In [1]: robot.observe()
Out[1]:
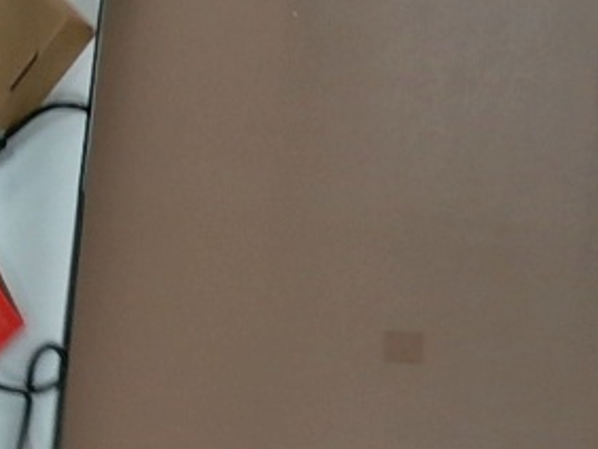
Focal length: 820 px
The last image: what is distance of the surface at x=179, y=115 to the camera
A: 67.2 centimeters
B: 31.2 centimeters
A
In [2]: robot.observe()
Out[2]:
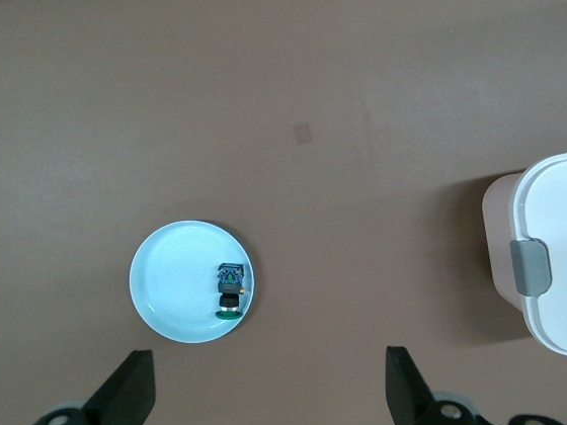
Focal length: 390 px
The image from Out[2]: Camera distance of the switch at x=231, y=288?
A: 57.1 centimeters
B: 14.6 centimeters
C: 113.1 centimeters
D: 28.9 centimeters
A
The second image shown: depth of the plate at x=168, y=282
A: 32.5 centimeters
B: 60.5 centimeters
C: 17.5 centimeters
B
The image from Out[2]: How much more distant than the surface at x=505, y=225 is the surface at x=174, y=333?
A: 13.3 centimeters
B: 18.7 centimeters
A
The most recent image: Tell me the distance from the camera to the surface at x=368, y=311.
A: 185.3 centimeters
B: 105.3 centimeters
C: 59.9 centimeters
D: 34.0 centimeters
C
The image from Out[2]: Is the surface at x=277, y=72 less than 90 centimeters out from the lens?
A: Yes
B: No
A
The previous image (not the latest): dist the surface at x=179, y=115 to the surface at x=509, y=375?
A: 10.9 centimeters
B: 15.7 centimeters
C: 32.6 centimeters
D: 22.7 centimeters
C
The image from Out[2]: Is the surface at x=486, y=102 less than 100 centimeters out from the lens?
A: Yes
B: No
A
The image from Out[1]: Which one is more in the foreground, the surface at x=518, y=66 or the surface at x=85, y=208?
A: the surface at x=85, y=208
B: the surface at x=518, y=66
B
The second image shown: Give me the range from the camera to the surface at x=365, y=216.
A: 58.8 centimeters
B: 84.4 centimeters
A
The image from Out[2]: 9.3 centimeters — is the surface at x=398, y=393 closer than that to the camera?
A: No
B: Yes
A
